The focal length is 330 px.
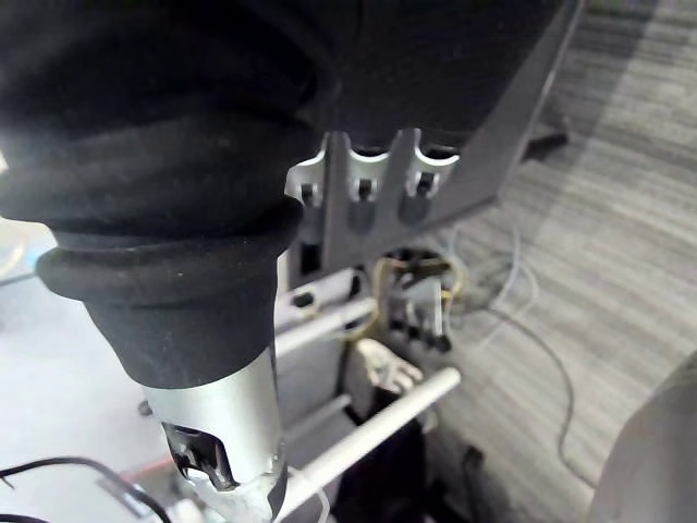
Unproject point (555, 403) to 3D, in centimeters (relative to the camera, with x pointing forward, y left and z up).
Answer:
(76.2, -51.6, -31.0)

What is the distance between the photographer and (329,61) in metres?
0.053

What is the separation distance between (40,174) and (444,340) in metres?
1.008

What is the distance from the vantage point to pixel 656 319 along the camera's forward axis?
21.96 inches

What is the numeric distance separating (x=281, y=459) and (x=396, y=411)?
913mm

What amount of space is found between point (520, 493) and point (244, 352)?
1224 millimetres

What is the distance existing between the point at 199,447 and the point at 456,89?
98 millimetres

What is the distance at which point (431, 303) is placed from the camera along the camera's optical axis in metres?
0.925

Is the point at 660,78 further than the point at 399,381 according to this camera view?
No

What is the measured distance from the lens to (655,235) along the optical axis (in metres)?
0.522

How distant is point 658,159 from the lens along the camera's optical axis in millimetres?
486

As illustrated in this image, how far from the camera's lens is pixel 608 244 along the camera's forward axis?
0.577 meters

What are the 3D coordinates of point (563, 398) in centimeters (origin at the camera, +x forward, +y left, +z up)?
(74.3, -52.1, -28.9)

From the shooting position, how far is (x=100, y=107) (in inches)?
1.53

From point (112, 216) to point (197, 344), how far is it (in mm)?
27

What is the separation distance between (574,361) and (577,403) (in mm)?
109

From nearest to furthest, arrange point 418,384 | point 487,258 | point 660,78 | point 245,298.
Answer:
point 245,298
point 660,78
point 487,258
point 418,384

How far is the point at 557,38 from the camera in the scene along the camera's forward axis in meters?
0.432

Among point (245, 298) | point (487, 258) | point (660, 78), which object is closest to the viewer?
point (245, 298)

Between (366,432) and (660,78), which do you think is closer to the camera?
(660,78)

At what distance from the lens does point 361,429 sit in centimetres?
87.1

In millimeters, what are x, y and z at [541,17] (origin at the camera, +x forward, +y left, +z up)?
(59, -38, 47)
